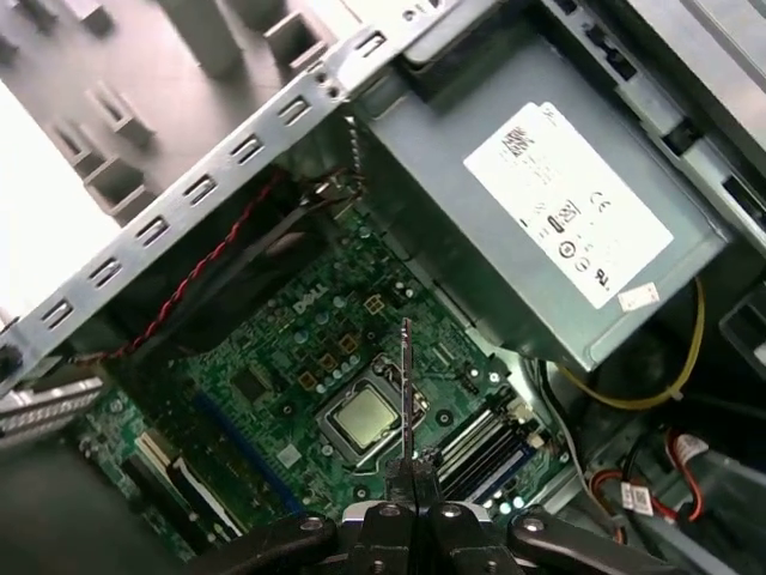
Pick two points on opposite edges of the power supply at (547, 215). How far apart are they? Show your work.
Physical span ≈ 11.9 cm
Edges: (438, 96), (643, 321)
Span in pixels = √((643 - 438)² + (321 - 96)²) = 304 px
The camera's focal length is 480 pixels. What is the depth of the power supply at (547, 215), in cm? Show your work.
Depth = focal length · physical span / span in pixels = 480 · 11.9 / 304 = 18.8 cm
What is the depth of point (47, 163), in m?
0.336
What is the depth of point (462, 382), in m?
0.320
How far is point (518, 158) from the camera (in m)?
0.186
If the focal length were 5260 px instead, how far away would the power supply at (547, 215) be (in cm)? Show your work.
Depth = focal length · physical span / span in pixels = 5260 · 11.9 / 304 = 205.9 cm
